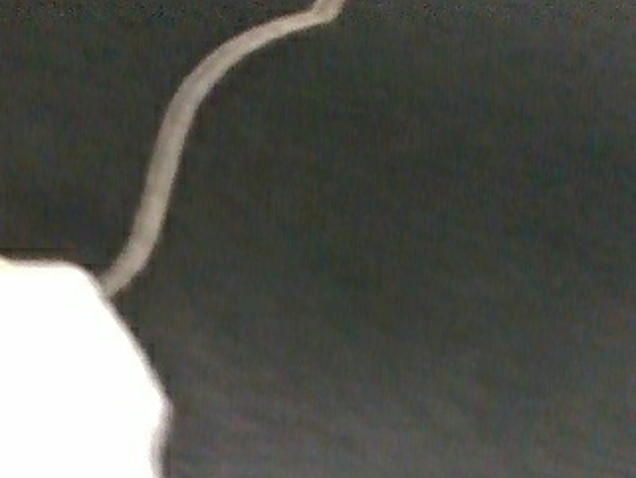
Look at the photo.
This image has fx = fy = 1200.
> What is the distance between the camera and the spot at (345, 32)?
~5.8 in
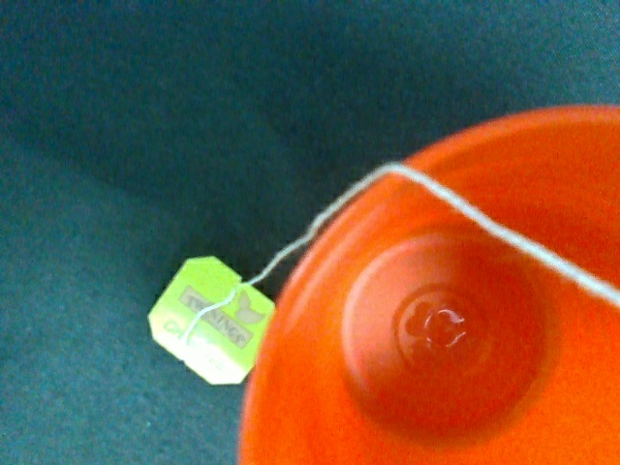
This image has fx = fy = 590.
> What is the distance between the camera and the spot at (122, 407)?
~5.9 in
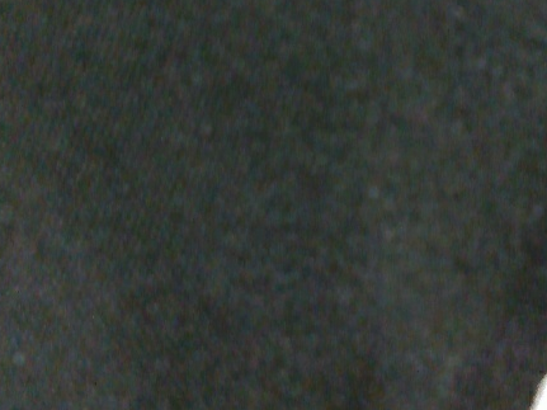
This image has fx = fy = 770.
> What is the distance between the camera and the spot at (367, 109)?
~2.1 in
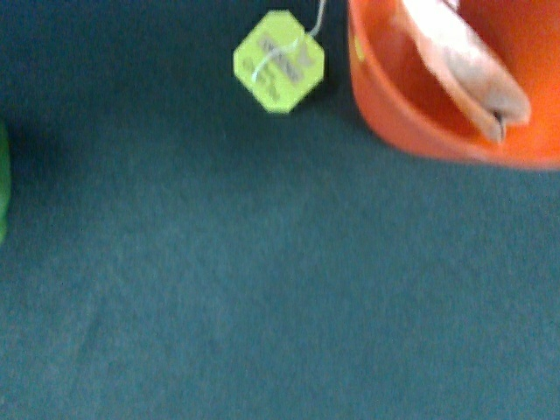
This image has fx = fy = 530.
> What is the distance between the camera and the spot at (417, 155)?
~7.5 in
